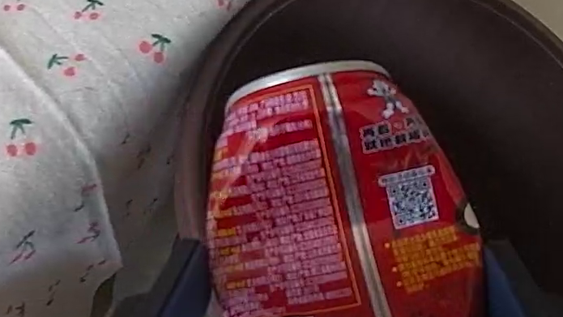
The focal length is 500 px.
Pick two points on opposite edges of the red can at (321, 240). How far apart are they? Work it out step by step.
Physical size ~ 6.1 cm
Edges: (210, 265), (470, 207)
Size in pixels = sqrt((470 - 210)**2 + (265 - 207)**2) = 266 px
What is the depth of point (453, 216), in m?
0.107
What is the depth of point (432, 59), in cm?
33.1
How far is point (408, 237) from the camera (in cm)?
10.4
